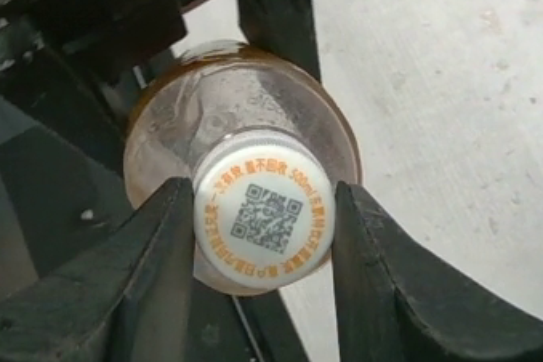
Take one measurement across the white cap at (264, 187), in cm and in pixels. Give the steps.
Physical size: about 3.2 cm
Edges: (264, 130), (264, 290)
Size in the image = 290 - 130 = 160 px
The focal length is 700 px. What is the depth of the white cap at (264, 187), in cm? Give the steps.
Distance = focal length * physical size / size in the image = 700 * 3.2 / 160 = 14.0 cm
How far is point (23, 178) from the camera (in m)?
0.557
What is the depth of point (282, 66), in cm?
19.5
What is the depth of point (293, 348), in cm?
49.4
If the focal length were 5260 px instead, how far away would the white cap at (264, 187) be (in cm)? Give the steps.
Distance = focal length * physical size / size in the image = 5260 * 3.2 / 160 = 105.2 cm
